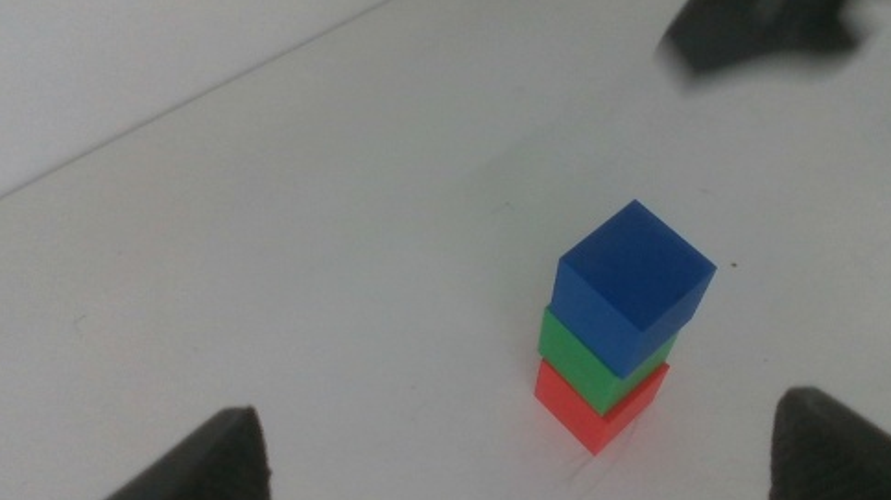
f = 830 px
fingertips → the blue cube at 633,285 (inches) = 10
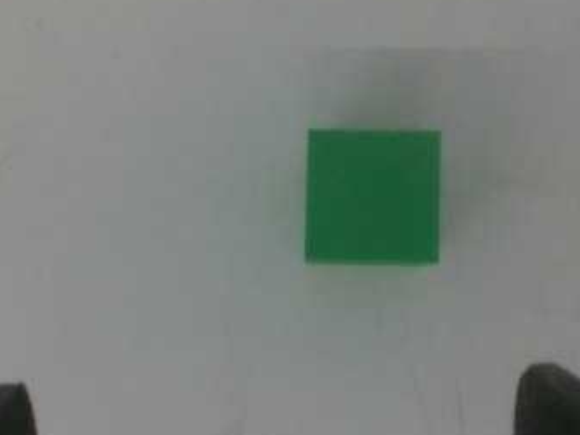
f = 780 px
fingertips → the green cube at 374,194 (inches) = 7
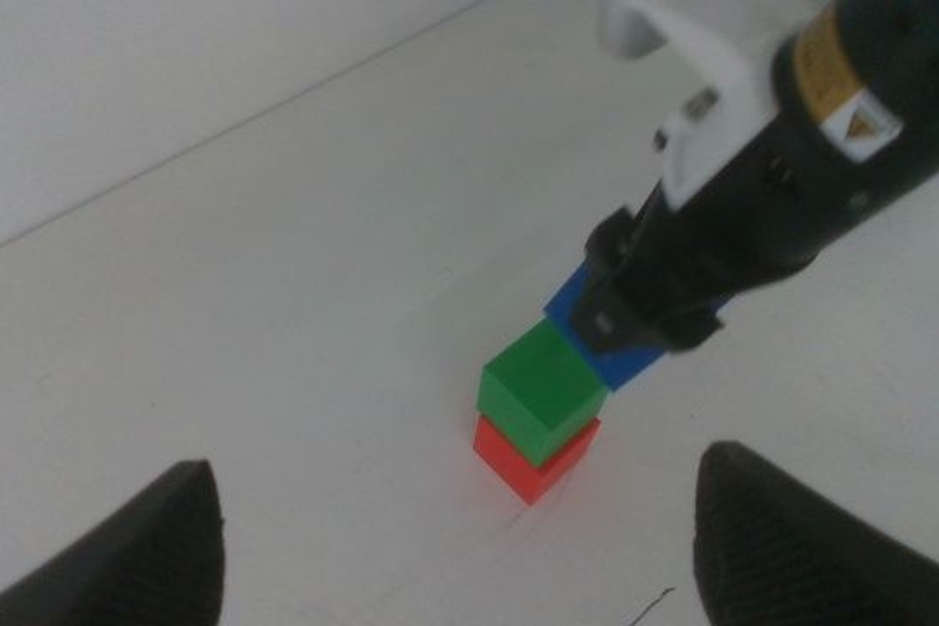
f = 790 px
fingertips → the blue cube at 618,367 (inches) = 9
